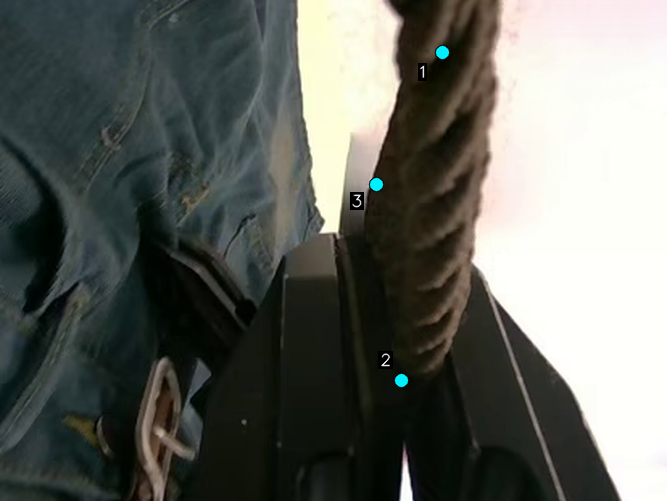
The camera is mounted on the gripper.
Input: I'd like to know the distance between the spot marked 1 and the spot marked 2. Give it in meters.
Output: 0.032 meters
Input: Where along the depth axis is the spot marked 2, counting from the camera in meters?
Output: 0.065 meters
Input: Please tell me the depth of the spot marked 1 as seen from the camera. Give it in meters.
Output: 0.057 meters
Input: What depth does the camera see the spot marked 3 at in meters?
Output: 0.070 meters
